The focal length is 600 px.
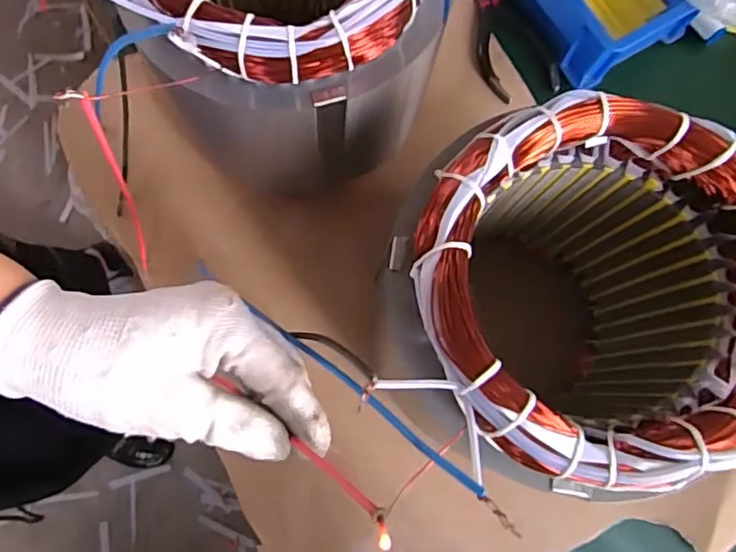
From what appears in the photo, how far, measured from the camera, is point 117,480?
1.084 meters

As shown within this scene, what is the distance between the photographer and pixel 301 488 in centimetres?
39.3

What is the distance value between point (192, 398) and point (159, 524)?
0.990m

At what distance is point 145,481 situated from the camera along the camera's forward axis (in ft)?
3.567

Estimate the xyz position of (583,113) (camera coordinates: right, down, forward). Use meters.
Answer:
(0.079, -0.060, 0.221)

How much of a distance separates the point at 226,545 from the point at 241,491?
730 millimetres

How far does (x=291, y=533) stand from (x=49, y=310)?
0.844 ft

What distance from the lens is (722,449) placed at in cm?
19.7

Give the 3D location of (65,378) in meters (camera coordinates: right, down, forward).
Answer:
(-0.113, 0.038, 0.217)

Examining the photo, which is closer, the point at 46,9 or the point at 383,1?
the point at 383,1

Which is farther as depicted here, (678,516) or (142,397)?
(678,516)

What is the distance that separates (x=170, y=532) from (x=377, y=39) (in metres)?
1.073

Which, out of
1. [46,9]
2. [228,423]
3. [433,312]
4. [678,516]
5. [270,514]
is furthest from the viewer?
[46,9]

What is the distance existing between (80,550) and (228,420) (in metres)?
1.053

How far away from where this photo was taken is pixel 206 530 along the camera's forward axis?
108.2cm

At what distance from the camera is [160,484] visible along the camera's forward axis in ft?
3.569

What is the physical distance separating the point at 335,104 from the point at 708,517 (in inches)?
12.01

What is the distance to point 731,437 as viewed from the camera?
0.199 meters

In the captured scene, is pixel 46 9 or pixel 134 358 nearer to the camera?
pixel 134 358

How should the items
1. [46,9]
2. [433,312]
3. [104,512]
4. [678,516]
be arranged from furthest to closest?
[46,9], [104,512], [678,516], [433,312]

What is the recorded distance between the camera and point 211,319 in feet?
0.772

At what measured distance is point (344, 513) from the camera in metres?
0.369

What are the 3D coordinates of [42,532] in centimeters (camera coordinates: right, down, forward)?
(-58.6, 45.9, 105.6)
